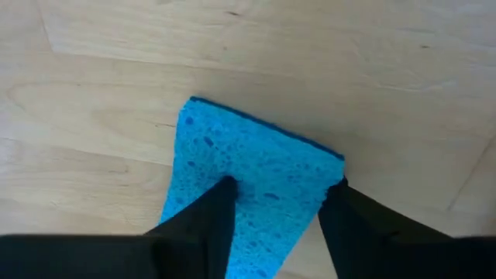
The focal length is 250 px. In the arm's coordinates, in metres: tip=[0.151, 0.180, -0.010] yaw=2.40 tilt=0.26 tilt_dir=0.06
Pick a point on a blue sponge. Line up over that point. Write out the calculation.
Blue sponge: at (284, 169)
Going straight down, the gripper lands at: (273, 183)
Error right in the picture ~ 0.005 m
Error up in the picture ~ 0.017 m
Picture right, in the arm's axes = (cos(yaw), sin(yaw)) = (cos(2.40), sin(2.40)) = (-0.737, 0.675)
Picture up, in the arm's axes = (-sin(yaw), cos(yaw)) = (-0.675, -0.737)
Move = error right * picture right + error up * picture up = 0.005 * (-0.737, 0.675) + 0.017 * (-0.675, -0.737) = (-0.015, -0.009) m
Goal = tip + move = (0.151, 0.180) + (-0.015, -0.009) = (0.136, 0.171) m
Distance to move = sqrt((-0.015)**2 + (-0.009)**2) = 0.017 m
Lined up before moving (within 0.02 m)? 0.017 < 0.02, so yes
